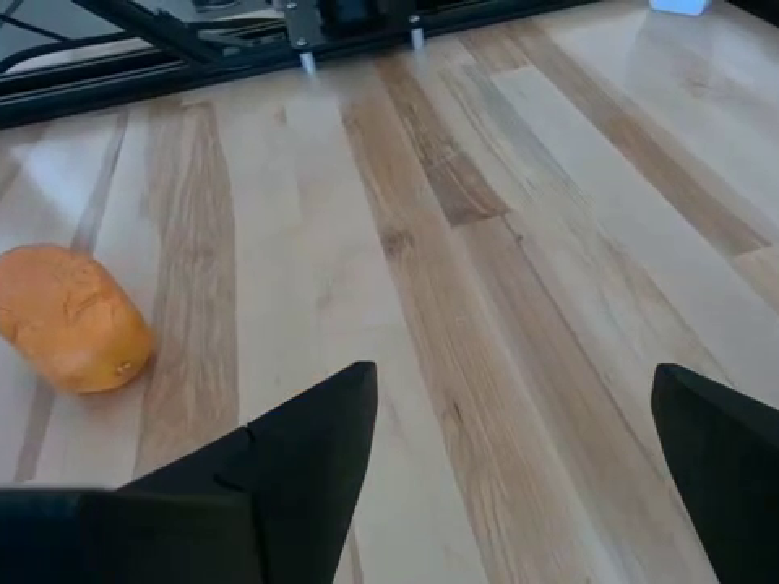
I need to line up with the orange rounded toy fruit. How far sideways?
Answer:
Left: 18.8 centimetres
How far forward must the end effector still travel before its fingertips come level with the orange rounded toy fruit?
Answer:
11.7 centimetres
